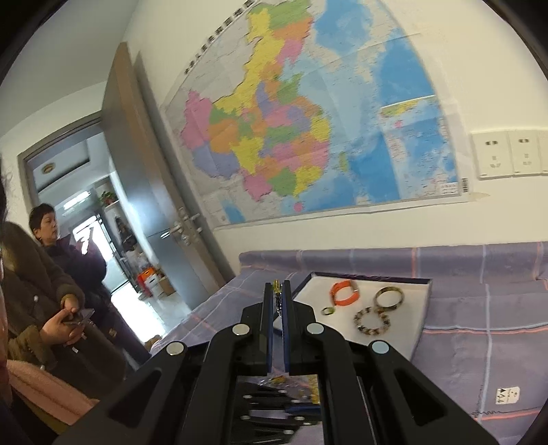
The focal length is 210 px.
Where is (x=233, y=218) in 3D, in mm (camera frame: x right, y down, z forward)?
(-160, -71, 791)

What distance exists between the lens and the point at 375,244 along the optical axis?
1.529 feet

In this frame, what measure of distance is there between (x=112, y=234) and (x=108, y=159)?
4.541 ft

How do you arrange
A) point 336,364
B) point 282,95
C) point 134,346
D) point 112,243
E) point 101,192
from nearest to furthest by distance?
point 336,364 < point 282,95 < point 134,346 < point 101,192 < point 112,243

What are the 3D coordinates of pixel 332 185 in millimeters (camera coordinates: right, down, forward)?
(132, -120, 462)

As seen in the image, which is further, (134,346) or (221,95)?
(134,346)

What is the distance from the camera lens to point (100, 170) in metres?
2.44

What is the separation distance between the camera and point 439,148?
0.887 feet

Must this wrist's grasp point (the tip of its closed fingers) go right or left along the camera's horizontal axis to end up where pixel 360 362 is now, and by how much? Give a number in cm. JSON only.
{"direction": "right", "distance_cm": 3.1}

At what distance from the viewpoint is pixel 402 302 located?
332 millimetres

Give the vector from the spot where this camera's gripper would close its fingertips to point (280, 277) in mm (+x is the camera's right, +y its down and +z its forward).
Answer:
(15, 82, 475)

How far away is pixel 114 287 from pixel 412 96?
5037 millimetres

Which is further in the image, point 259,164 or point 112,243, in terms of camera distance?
point 112,243

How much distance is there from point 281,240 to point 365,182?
0.34 m

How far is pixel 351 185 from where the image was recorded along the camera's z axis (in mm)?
433

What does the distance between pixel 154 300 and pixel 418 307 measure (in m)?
3.54

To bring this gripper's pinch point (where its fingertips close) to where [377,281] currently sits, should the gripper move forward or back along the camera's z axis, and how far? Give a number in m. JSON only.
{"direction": "forward", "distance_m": 0.267}

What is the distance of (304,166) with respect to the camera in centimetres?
48.2

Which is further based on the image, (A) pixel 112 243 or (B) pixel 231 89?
(A) pixel 112 243

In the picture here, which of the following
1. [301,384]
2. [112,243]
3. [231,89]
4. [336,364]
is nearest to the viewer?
[336,364]

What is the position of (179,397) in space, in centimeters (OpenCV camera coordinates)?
(-3.1, 5.2, 4.8)

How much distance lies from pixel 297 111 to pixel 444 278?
18.99 inches

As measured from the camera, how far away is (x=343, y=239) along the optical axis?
20.47 inches

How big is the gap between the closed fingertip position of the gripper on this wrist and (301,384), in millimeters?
257

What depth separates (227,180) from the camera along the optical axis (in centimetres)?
69.6

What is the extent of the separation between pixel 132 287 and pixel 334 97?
428.4 centimetres

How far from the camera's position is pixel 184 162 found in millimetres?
828
